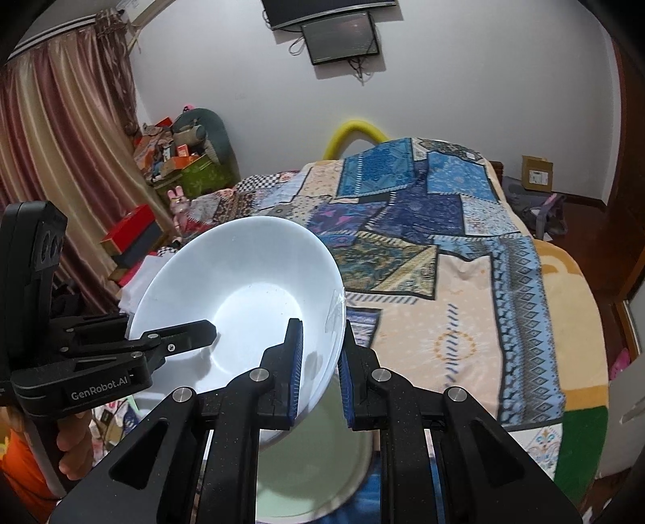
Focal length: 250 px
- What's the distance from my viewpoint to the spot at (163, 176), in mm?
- 1367 mm.
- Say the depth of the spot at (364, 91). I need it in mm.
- 1178 mm.
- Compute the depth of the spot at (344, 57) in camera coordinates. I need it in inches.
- 39.4 in.
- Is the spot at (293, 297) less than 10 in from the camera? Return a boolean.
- True
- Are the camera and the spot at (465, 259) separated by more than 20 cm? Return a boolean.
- True
